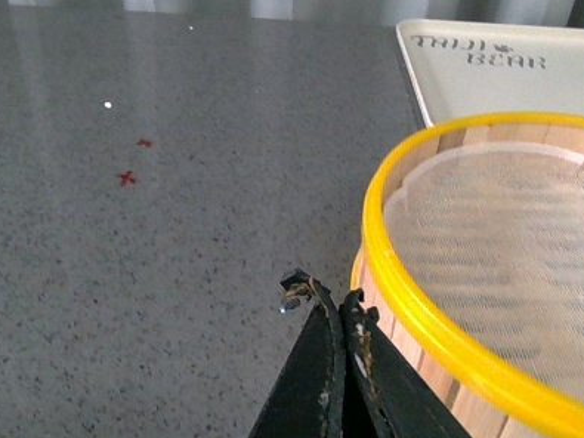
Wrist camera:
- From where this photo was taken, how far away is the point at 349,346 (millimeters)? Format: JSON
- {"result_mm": 86}
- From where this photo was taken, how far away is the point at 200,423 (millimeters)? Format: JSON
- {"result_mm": 248}
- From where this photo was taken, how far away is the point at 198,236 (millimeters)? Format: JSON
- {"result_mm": 349}
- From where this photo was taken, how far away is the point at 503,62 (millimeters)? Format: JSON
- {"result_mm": 604}
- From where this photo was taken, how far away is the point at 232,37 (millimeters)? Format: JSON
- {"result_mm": 630}
